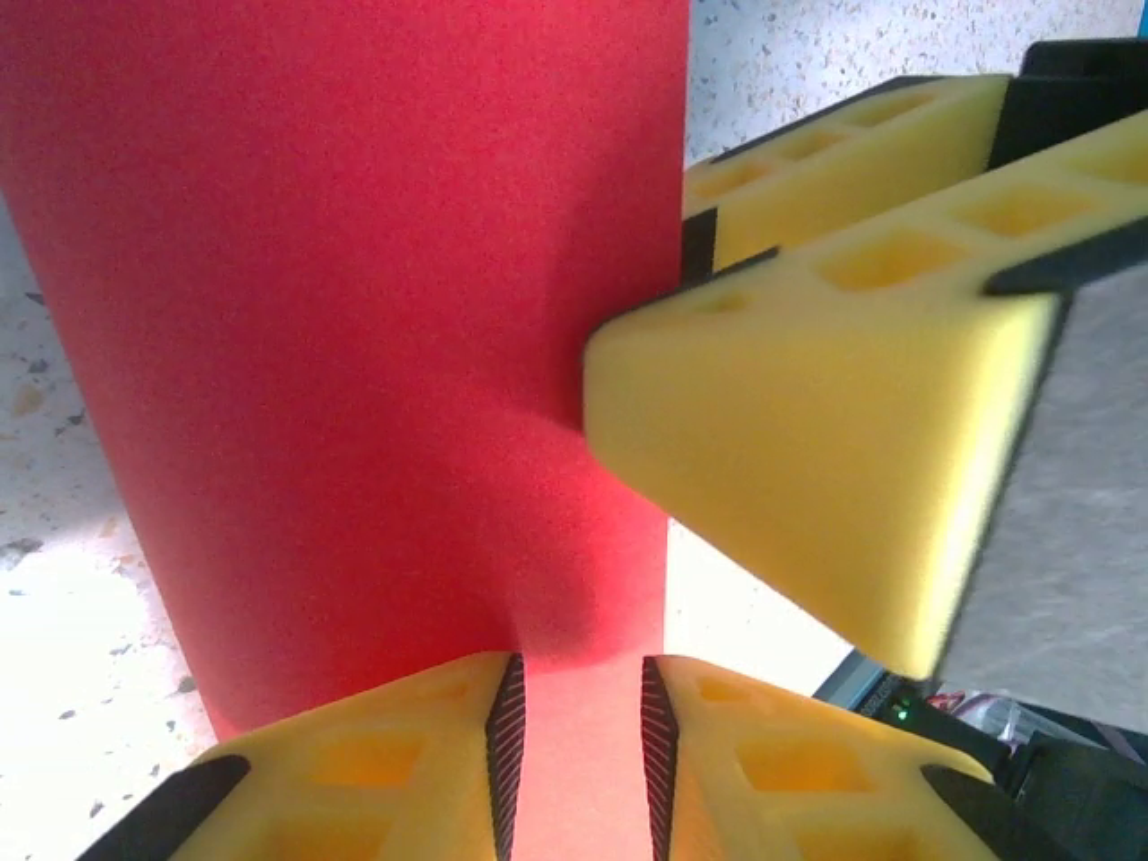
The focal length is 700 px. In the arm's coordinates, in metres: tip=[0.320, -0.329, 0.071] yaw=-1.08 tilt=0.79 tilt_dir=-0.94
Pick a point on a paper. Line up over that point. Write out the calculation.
Paper: pixel (361, 269)
Going straight down, the gripper lands at: (571, 677)
Error right in the image: about -0.021 m
Error up in the image: about 0.056 m
Image right, in the arm's axes = (cos(yaw), sin(yaw)) = (cos(-1.08), sin(-1.08)) = (0.471, -0.882)
Image up, in the arm's axes = (-sin(yaw), cos(yaw)) = (0.882, 0.471)
Move = error right * image right + error up * image up = -0.021 * (0.471, -0.882) + 0.056 * (0.882, 0.471) = (0.040, 0.045) m
Goal = tip + move = (0.320, -0.329) + (0.040, 0.045) = (0.360, -0.284) m
Length of the move = sqrt(0.040^2 + 0.045^2) = 0.060 m
Lined up before moving (within 0.02 m)? 0.060 >= 0.02, so no
